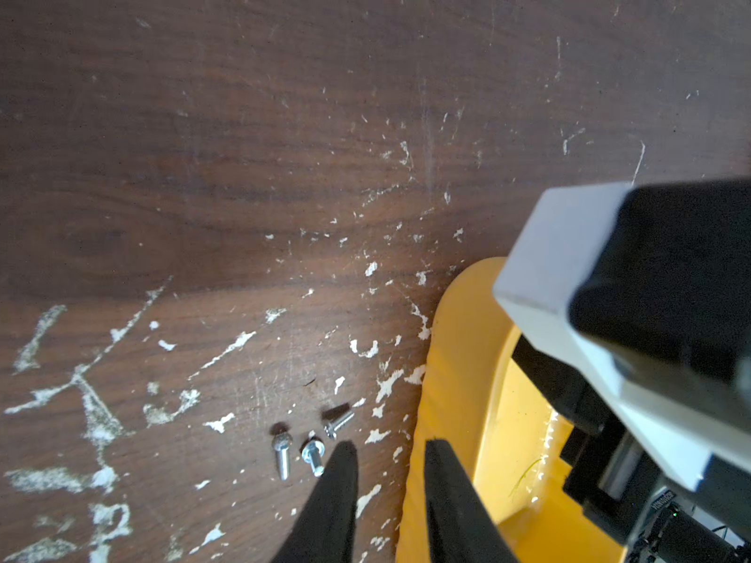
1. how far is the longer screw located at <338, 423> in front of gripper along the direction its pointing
about 55 millimeters
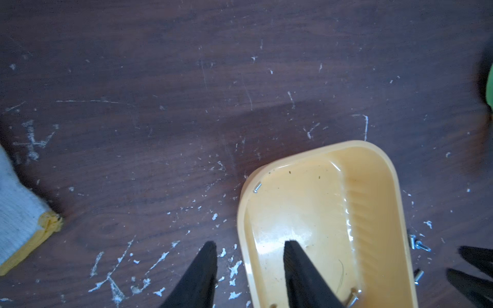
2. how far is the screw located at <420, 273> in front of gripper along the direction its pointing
about 93 millimeters
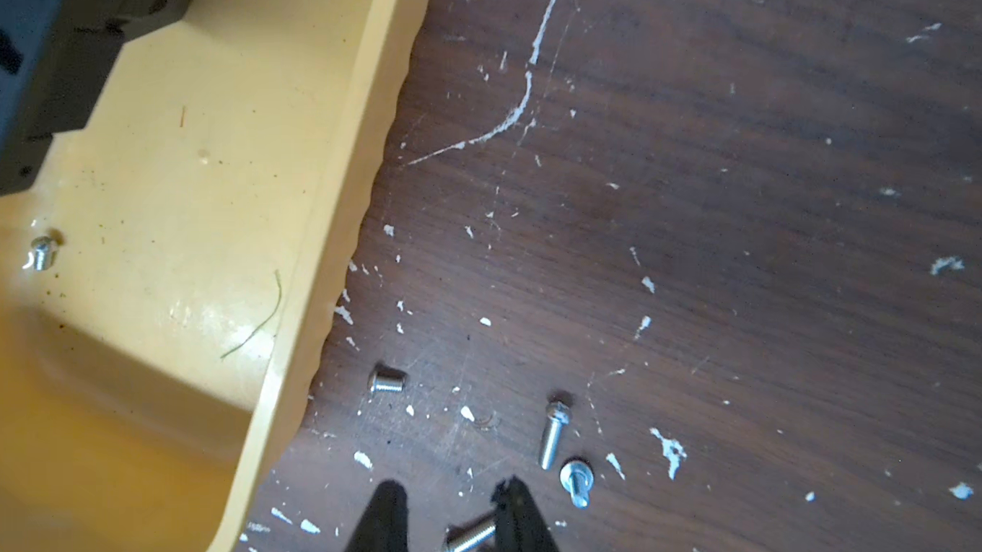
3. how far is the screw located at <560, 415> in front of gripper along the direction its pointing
about 70 millimeters
